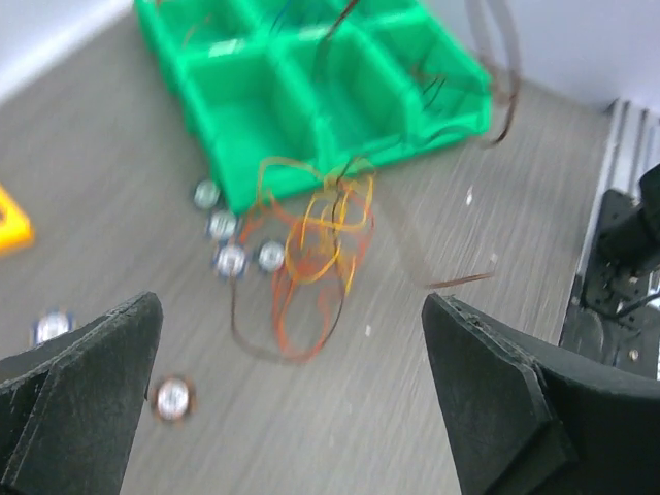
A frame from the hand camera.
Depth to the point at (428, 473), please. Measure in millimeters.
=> 406 millimeters
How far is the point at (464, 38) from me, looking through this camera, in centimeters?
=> 76.7 centimeters
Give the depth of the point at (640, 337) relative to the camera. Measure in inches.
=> 20.3 inches
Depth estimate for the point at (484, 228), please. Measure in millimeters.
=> 557 millimeters
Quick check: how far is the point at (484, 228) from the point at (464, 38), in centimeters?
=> 39.5 centimeters
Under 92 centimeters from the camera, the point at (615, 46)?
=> yes
